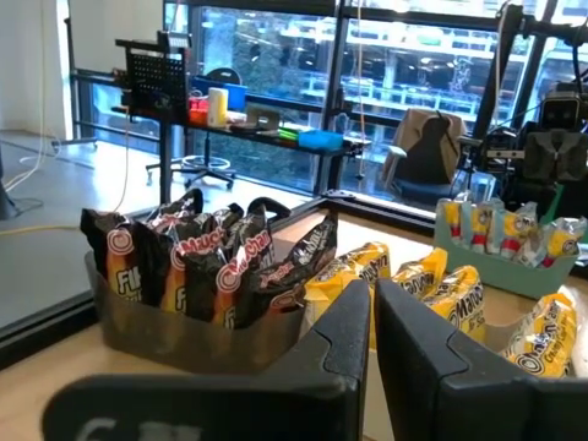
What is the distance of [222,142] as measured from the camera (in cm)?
411.1

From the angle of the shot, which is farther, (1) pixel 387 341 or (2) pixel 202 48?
(2) pixel 202 48

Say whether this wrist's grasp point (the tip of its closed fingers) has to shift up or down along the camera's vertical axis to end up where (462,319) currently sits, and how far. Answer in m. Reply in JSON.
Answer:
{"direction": "down", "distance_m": 0.051}

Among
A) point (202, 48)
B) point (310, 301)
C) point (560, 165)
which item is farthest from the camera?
point (202, 48)

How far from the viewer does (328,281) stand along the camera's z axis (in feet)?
0.96

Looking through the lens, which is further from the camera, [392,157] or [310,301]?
[392,157]

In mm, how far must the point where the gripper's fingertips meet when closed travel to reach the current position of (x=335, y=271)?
199

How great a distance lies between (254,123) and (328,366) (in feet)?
7.92

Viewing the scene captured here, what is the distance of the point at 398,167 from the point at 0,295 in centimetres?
260.4

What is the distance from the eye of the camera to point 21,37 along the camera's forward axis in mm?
4183

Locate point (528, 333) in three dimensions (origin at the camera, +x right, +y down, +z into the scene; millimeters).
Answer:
(167, 81, 266)

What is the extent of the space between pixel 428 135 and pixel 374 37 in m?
1.01

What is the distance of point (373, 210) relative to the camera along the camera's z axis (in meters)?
0.81

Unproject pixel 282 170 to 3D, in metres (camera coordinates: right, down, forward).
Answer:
(-0.103, -0.486, 3.938)

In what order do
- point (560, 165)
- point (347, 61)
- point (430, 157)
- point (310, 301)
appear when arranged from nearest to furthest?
point (310, 301), point (560, 165), point (430, 157), point (347, 61)

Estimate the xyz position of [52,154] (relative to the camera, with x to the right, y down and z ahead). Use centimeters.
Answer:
(-242.2, -65.9, 422.6)

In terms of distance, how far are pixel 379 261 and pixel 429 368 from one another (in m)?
0.30

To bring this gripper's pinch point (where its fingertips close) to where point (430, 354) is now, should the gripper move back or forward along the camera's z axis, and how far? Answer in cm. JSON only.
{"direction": "back", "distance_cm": 4.6}

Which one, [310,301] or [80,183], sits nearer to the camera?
[310,301]

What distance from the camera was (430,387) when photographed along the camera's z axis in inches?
2.30

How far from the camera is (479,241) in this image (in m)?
0.56

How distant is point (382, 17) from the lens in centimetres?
315.9

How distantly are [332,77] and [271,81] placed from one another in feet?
1.98

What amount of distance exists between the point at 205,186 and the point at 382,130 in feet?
5.63

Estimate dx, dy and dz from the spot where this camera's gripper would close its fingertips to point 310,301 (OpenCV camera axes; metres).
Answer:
(-0.008, 0.039, 0.180)

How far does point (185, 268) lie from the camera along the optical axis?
0.32 metres

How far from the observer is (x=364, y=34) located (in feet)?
10.94
